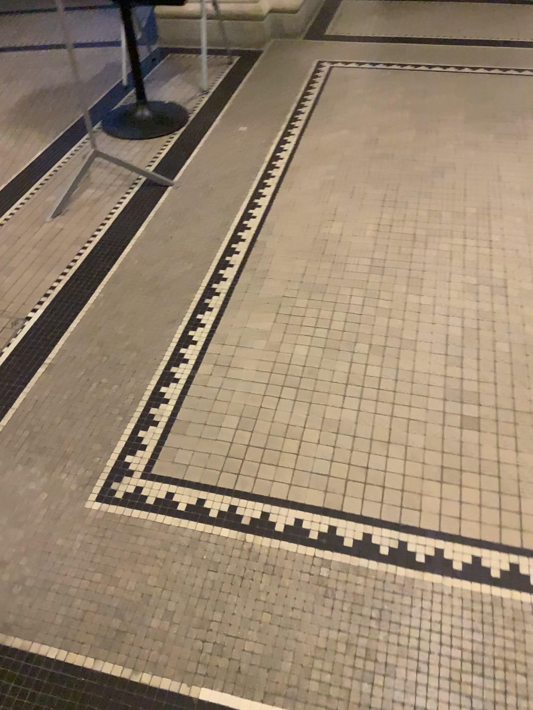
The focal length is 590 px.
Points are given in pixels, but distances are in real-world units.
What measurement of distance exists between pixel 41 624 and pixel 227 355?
2.76 feet

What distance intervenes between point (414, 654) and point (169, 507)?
61cm

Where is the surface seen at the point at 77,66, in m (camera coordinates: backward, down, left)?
(-3.55, -1.70, 1.13)

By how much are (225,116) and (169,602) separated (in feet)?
7.97

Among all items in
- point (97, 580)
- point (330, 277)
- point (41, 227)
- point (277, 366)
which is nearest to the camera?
point (97, 580)

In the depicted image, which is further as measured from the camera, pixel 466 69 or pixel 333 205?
pixel 466 69

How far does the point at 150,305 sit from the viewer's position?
1.92 m

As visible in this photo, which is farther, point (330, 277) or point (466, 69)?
point (466, 69)

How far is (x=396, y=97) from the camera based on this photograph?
3.05m

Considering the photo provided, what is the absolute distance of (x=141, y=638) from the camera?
1170mm

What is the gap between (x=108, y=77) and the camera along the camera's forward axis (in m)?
3.39

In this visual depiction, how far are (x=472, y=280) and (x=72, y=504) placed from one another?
140cm

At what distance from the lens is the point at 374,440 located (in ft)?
4.91

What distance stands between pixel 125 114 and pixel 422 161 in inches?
59.9

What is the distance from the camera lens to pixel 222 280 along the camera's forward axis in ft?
6.56

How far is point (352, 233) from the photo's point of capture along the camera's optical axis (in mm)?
2170

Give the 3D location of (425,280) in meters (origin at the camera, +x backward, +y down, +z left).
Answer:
(-1.96, -0.22, -0.53)

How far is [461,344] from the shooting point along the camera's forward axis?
1.73 meters

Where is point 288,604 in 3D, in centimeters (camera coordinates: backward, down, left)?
(-121, 53, -5)

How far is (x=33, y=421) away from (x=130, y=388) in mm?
268

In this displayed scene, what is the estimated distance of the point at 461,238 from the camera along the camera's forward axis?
6.95 feet

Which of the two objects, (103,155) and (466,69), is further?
(466,69)

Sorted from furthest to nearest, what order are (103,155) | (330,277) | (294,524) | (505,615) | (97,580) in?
(103,155) > (330,277) > (294,524) > (97,580) > (505,615)
